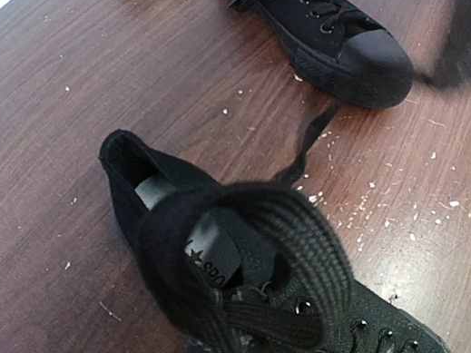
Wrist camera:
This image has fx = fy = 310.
the black shoe at 338,48 vert. offset from the gripper axis, wrist cam ... 7 cm up.
the black shoe at 338,48 lateral offset from jaws ... 8 cm to the right.
end effector advance needed to reach the black shoe at 338,48 ... 15 cm.
